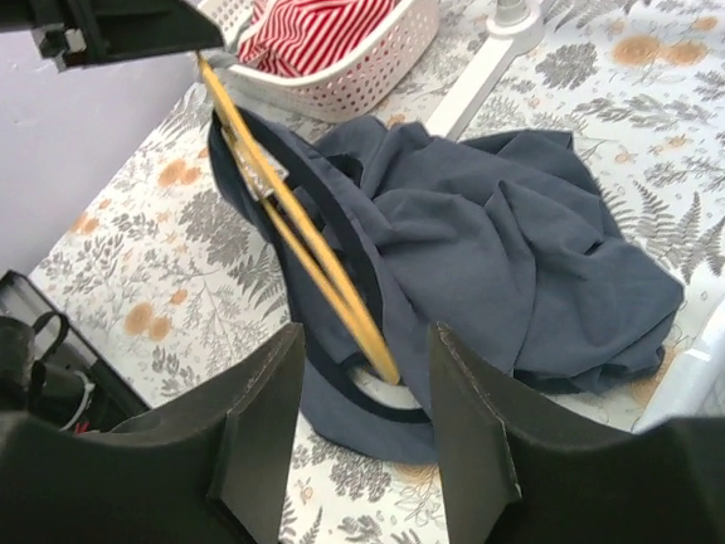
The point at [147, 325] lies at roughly 0.541 meters from the camera.
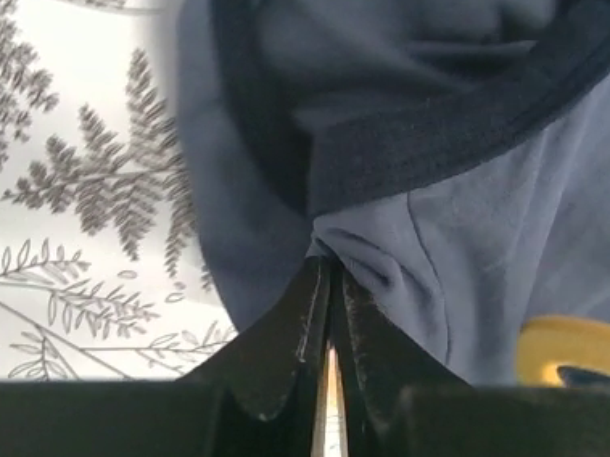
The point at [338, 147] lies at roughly 0.147 meters from the camera.
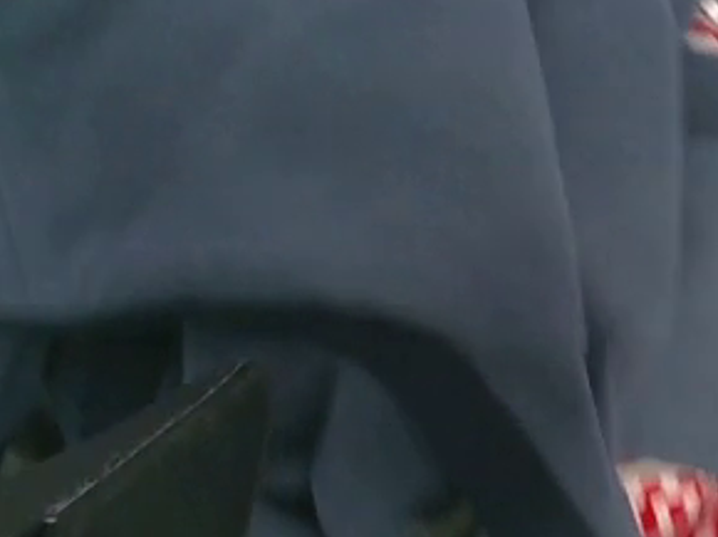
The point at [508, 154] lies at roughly 0.158 meters from the camera.
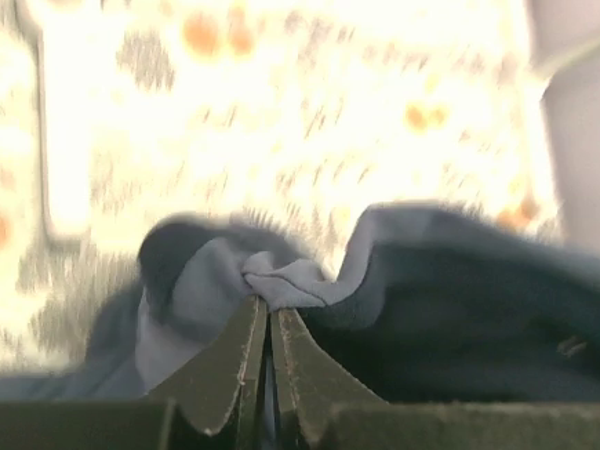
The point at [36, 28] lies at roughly 0.424 meters from the camera.
